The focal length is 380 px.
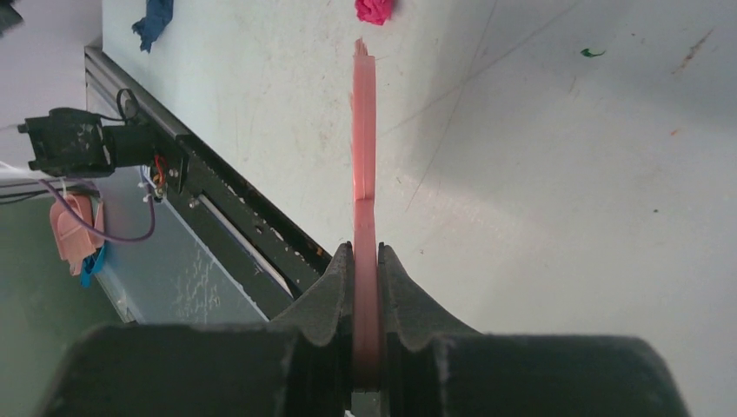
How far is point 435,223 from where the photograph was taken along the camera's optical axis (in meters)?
0.305

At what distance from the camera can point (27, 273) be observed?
154.8 cm

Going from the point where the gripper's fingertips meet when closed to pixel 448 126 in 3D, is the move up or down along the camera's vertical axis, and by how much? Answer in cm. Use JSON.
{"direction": "up", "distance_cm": 7.9}

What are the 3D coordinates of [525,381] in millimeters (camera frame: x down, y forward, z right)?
(15, 32, 13)

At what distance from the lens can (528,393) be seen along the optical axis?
0.102ft

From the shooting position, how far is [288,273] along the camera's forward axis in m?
0.439

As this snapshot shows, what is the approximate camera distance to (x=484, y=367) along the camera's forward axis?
0.106 ft

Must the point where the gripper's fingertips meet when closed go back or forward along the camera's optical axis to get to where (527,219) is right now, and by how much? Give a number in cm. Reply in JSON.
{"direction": "forward", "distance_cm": 10.9}

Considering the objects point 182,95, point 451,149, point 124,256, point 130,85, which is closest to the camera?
point 451,149

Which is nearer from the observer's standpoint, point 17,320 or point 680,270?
point 680,270

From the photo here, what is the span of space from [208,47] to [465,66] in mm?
345

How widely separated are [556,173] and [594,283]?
0.246 ft

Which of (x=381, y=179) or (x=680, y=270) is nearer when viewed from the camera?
(x=680, y=270)

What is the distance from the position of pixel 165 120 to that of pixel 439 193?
0.470 m

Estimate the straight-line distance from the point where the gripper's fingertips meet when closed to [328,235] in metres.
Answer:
0.241

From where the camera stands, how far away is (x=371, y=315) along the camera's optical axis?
9.9 centimetres

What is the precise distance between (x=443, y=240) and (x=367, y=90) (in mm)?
174

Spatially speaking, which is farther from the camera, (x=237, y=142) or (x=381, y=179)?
(x=237, y=142)

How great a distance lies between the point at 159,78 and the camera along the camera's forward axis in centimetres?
55.0

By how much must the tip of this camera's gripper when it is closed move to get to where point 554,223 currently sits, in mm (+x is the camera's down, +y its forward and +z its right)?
(-7, 98, 123)

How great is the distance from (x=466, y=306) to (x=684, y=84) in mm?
200

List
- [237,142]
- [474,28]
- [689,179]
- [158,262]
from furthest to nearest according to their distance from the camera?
1. [158,262]
2. [237,142]
3. [474,28]
4. [689,179]

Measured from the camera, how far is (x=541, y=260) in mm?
258

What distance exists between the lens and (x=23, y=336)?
1400mm

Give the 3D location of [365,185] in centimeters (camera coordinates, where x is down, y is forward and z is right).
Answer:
(-1.0, 15.9, -0.3)

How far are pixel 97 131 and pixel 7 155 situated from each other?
9.7cm

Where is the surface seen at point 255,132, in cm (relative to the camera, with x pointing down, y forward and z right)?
(-8.8, 43.1, -13.4)
